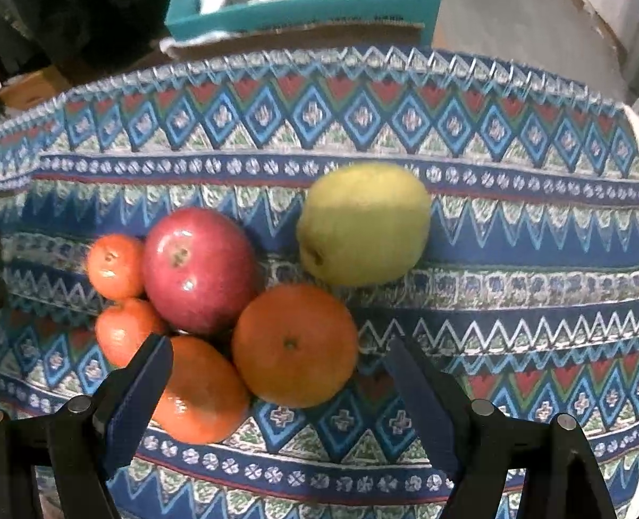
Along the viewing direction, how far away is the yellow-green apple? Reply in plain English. It's 157 millimeters away.
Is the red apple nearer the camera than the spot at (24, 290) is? yes
